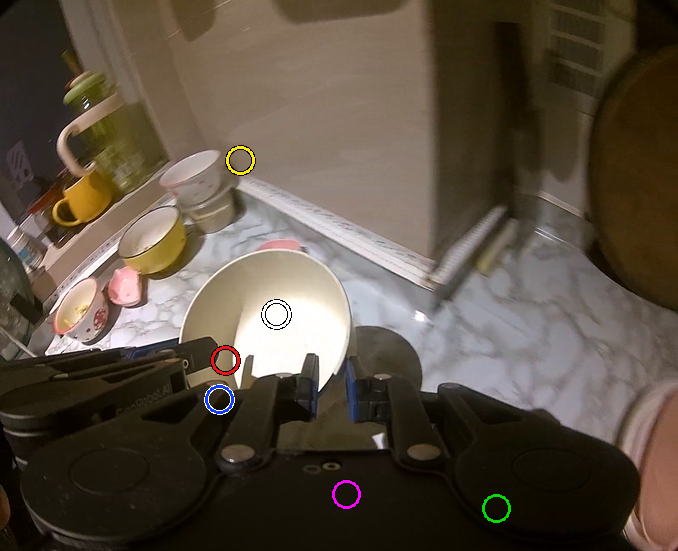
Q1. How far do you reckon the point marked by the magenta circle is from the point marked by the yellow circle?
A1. About 53.4 cm

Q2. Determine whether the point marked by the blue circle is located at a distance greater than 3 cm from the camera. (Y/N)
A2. Y

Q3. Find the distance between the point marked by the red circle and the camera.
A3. About 19.5 cm

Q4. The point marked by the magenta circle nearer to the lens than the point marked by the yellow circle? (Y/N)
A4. Y

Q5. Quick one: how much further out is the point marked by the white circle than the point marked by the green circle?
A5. About 17.1 cm

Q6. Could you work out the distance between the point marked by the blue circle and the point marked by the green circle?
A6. About 7.3 cm

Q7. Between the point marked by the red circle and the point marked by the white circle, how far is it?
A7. About 4.6 cm

